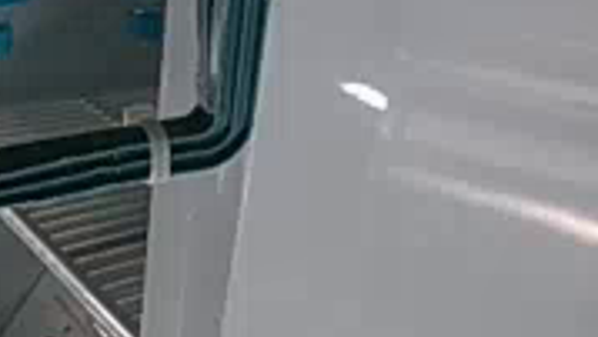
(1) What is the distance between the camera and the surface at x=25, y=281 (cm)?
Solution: 71.5 centimeters
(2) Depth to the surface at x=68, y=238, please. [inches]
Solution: 17.2 inches
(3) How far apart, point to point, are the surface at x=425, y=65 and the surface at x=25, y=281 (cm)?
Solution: 58.0 centimeters
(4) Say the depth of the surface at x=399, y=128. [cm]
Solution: 26.3 centimeters
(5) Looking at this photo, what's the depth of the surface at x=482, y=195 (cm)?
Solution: 32.6 centimeters
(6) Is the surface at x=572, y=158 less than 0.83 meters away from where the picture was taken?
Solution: yes
